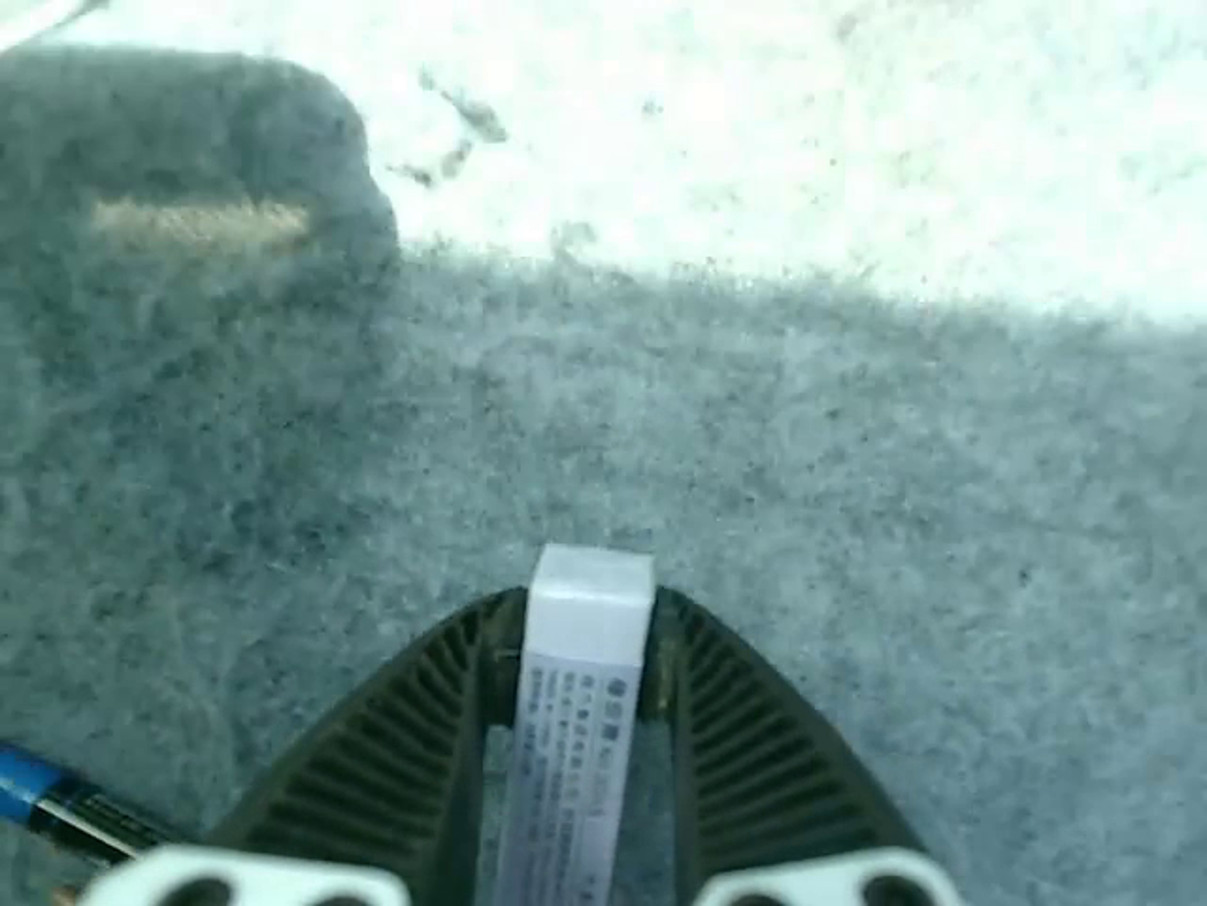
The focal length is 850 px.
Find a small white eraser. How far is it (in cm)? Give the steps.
Location: (572, 725)
Opposite edges: (515, 721), (630, 738)
Span in pixels = √((630 − 515)² + (738 − 721)²) = 116 px
Real span ≈ 1.6 cm
Depth = focal length × real span / span in pixels = 850 × 1.6 / 116 = 11.7 cm
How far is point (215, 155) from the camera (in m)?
0.142
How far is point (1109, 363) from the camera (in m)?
0.134
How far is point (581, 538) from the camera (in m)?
0.145
